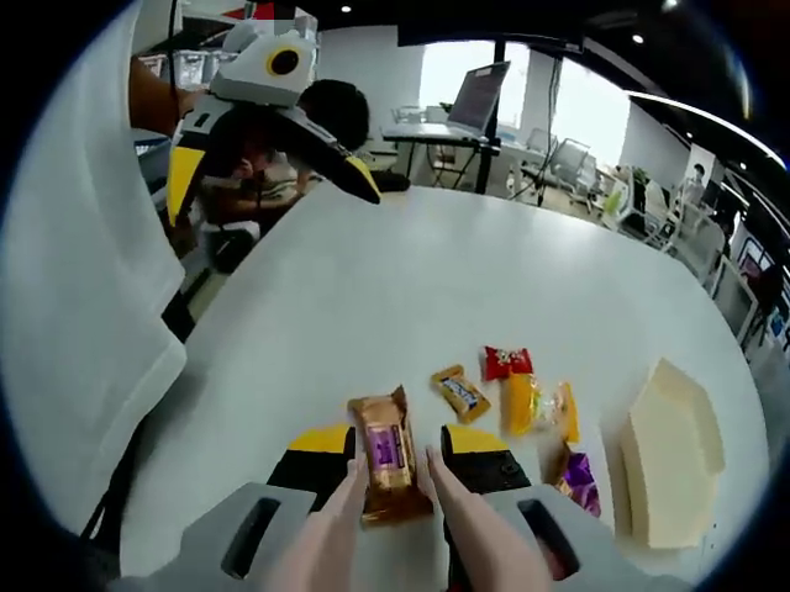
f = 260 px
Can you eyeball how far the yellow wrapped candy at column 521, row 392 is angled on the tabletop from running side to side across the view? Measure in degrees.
81°
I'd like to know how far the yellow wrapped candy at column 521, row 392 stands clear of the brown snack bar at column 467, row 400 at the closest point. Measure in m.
0.012m
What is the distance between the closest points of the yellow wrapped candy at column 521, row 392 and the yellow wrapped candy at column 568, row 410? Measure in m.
0.018m
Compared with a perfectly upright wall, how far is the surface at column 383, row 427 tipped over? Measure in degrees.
77°
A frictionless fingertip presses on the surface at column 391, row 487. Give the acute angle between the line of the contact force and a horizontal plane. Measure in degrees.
72°
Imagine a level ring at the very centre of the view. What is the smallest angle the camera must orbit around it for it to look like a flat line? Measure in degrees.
42°
